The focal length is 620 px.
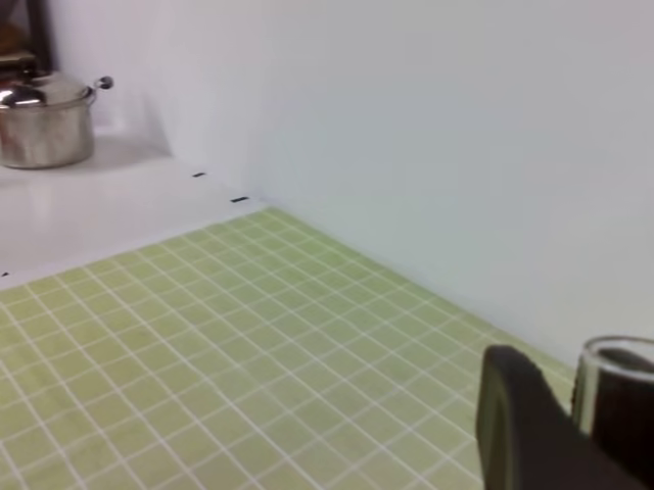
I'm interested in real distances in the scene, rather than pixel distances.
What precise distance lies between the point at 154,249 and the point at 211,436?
1.336 ft

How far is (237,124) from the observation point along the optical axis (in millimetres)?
1094

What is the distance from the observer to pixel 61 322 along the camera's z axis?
2.501 ft

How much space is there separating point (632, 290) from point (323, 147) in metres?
0.474

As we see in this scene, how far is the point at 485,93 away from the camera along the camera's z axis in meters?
0.698

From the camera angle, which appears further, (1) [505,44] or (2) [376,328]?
(2) [376,328]

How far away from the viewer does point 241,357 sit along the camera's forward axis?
711 mm

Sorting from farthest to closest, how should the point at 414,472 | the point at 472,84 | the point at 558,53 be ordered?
1. the point at 472,84
2. the point at 558,53
3. the point at 414,472

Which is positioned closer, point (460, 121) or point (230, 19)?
point (460, 121)

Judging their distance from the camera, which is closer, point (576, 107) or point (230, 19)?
point (576, 107)

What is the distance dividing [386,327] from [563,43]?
1.214ft

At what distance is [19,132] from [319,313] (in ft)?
2.491

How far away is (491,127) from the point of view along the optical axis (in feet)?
2.316

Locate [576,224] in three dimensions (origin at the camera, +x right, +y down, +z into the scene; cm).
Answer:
(27.7, -4.1, 66.8)

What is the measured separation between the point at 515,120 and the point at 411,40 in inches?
6.66

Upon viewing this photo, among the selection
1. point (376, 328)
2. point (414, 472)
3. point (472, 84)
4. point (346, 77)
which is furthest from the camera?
point (346, 77)

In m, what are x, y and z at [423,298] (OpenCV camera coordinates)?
(0.144, 0.049, 0.836)

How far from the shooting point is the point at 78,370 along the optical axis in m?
0.683

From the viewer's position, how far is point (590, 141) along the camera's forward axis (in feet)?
2.061

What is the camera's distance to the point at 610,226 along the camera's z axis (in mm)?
642

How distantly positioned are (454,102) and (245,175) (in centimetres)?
48.5

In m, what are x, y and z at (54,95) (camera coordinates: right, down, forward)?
(-0.502, -0.320, 1.203)

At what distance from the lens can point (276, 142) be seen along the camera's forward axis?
1.024 meters
